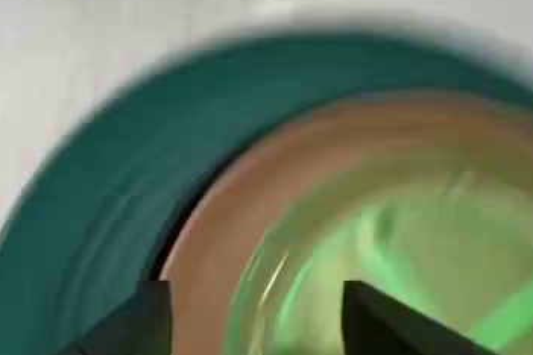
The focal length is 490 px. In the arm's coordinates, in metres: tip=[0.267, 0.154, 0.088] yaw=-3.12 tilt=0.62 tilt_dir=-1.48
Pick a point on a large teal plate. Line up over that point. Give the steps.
Large teal plate: at (113, 190)
Going straight down, the gripper lands at: (255, 328)
Gap right in the image ~ -0.051 m
Gap up in the image ~ 0.049 m
Image right, in the arm's axes = (cos(yaw), sin(yaw)) = (cos(-3.12), sin(-3.12)) = (-1.000, -0.022)
Image up, in the arm's axes = (-sin(yaw), cos(yaw)) = (0.022, -1.000)
Move = gap right * image right + gap up * image up = -0.051 * (-1.000, -0.022) + 0.049 * (0.022, -1.000) = (0.052, -0.048) m
Goal = tip + move = (0.267, 0.154) + (0.052, -0.048) = (0.319, 0.106) m
Distance to move = sqrt(0.052**2 + (-0.048)**2) = 0.071 m
Lined up before moving (within 0.02 m)? 0.071 >= 0.02, so no
